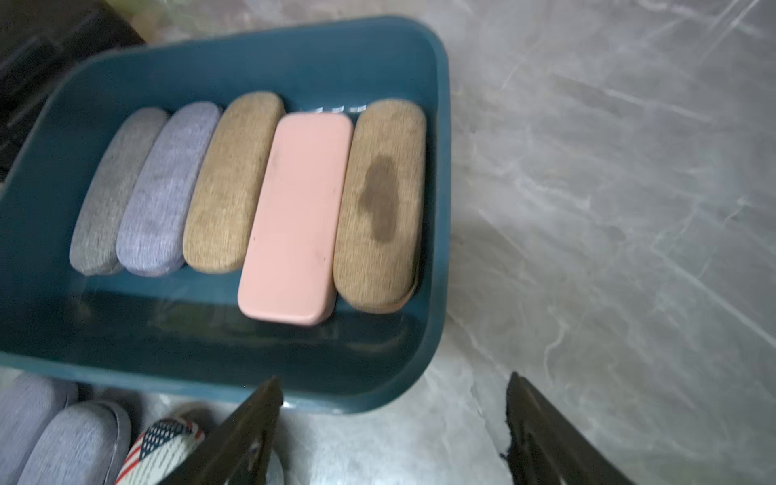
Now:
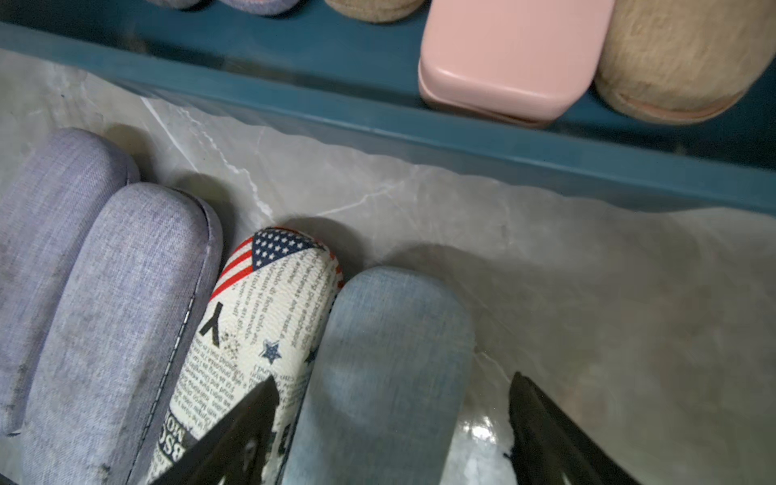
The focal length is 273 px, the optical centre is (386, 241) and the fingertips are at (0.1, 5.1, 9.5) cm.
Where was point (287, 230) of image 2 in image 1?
[169, 421]
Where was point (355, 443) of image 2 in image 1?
out of view
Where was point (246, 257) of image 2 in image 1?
[137, 451]
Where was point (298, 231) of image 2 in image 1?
[177, 420]
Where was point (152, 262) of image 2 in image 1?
[71, 470]
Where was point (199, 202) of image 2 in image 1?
[113, 411]
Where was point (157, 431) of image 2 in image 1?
out of view
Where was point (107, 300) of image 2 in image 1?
out of view
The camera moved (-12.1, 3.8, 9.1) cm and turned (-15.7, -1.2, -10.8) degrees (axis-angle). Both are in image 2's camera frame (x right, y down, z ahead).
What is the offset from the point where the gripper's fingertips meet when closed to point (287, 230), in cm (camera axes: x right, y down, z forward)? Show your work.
Match in image 1: (169, 421)
Lens distortion: small
With the camera's turn undone = (169, 421) rotated by (15.7, 1.2, 10.8) degrees = (181, 291)
Shift in x = 181 - 287 = -106 px
Pixels from centre = 181 - 386 = -205 px
Depth = (focal length * move right - pixels from centre * move ahead) / shift = (273 * (-12.1) - (-205) * 9.1) / (-106) = (-3303.3 - (-1865.5)) / (-106) = -1437.8 / (-106) = 13.6 cm
Right of the camera = (x - centre x) * depth / focal length = (287 - 386) * 13.6 / 273 = -4.9 cm
Down from the camera = (y - centre y) * depth / focal length = (230 - 241) * 13.6 / 273 = -0.5 cm
From the fingertips = (right, down, depth) - fingertips = (-4.9, -0.5, 13.6) - (0.1, 5.1, 9.5) = (-5.0, -5.6, 4.1) cm
Would the fingertips close on that exact spot? no
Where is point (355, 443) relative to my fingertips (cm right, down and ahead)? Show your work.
Match in image 1: out of view, so can't triangulate
Estimated depth ≈ 10.2 cm
Right of the camera ≈ -1.2 cm
Down from the camera ≈ 7.0 cm
From the fingertips = (right, down, depth) - fingertips = (-1.2, 7.0, 10.2) - (0.1, 5.1, 9.5) = (-1.3, 1.9, 0.7) cm
Would the fingertips close on that exact spot? no
